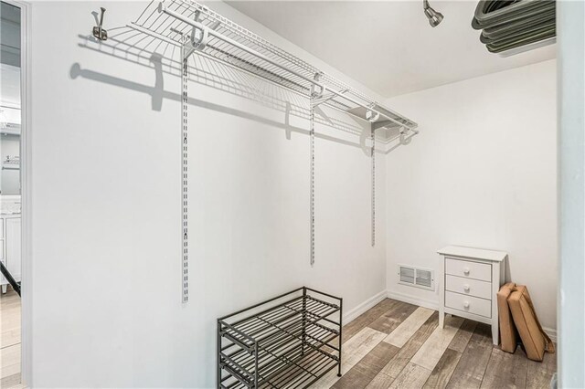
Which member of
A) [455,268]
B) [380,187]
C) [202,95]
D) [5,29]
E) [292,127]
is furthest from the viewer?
[380,187]

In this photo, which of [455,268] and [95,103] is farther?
[455,268]

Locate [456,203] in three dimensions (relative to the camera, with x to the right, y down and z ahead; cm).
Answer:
(173, 9, 302)

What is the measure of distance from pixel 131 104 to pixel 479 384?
2707mm

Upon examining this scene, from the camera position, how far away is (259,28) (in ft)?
6.45

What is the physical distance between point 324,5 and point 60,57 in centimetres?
144

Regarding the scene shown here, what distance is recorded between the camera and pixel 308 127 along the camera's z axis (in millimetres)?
2365

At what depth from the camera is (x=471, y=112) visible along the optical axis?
9.56ft

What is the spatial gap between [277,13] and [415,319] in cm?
296

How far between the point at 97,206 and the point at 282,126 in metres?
1.31

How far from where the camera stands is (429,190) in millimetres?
3199

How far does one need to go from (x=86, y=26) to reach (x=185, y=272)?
122 centimetres

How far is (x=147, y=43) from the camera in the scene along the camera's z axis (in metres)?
1.40

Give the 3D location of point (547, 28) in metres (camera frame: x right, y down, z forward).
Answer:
(0.69, -0.45, 0.78)

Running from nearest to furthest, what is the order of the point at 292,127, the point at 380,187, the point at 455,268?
the point at 292,127 → the point at 455,268 → the point at 380,187

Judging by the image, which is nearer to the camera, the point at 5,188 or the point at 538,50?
the point at 5,188

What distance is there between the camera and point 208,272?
1656 mm

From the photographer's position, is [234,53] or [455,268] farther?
[455,268]

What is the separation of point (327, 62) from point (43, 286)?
2464mm

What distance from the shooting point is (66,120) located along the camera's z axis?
117 centimetres

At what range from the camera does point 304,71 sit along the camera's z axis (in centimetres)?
221

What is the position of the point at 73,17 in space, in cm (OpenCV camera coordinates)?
(-90, -73, 119)

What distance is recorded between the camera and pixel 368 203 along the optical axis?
3.17 meters
